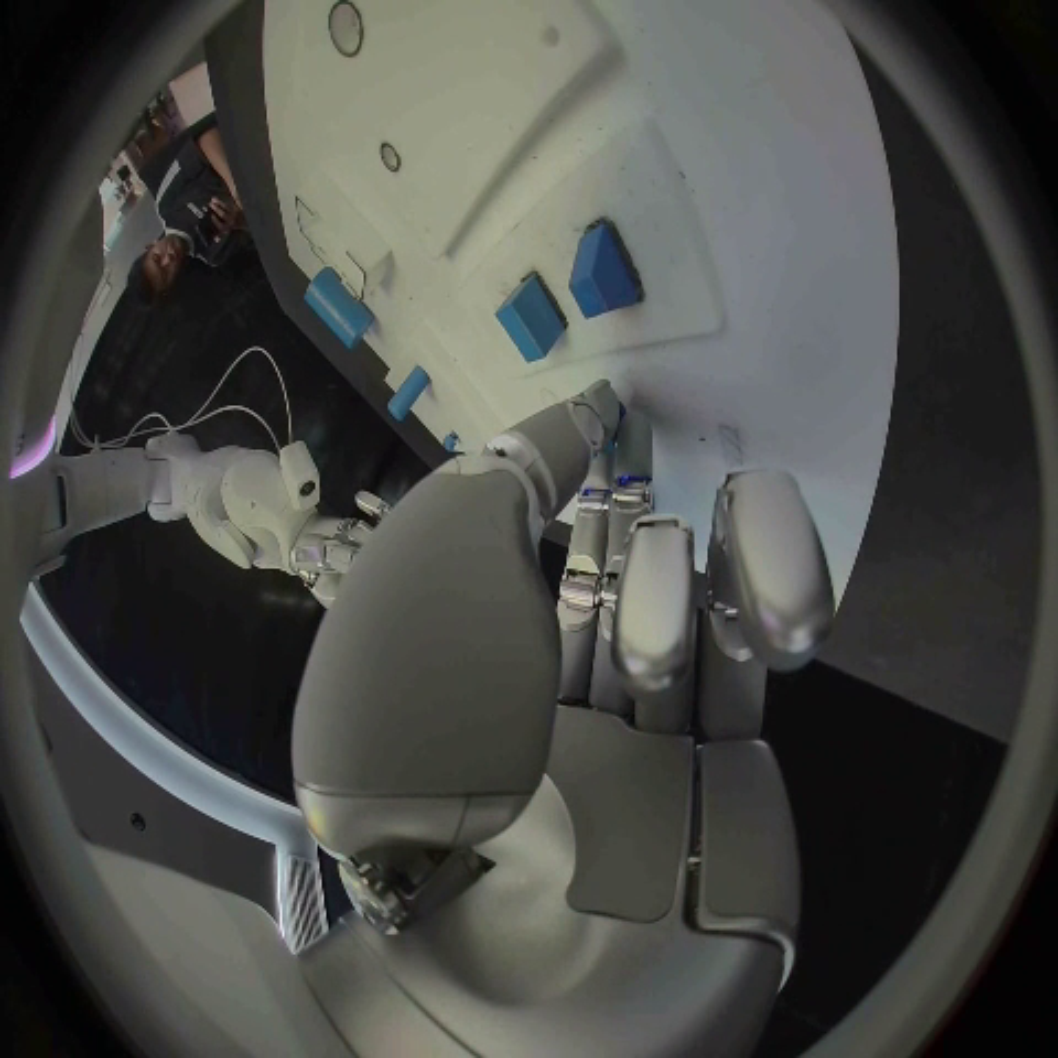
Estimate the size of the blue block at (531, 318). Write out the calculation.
True span ≈ 2.1 cm
Edge pixels: (514, 291), (550, 346)
Apparent span = sqrt((550 - 514)^2 + (346 - 291)^2) = 66 px
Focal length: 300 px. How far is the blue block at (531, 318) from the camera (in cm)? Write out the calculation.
Distance = focal length * true span / apparent span = 300 * 2.1 / 66 = 9.5 cm
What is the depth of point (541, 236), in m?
0.084
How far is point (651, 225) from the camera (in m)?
0.063
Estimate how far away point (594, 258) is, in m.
0.069
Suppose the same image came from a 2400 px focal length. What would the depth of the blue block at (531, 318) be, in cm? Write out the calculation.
Distance = focal length * true span / apparent span = 2400 * 2.1 / 66 = 76.4 cm
